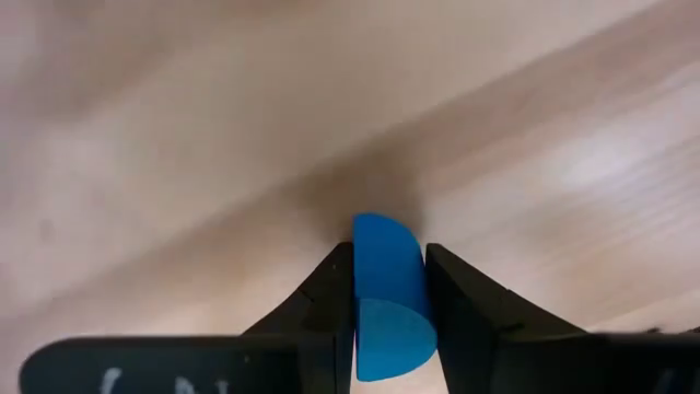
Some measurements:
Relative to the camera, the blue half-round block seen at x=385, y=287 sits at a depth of eight centimetres.
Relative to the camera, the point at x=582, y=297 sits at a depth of sixteen centimetres.
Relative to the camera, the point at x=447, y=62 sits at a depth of eight centimetres.
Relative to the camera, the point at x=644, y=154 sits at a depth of eleven centimetres.
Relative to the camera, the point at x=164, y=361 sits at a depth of four centimetres.
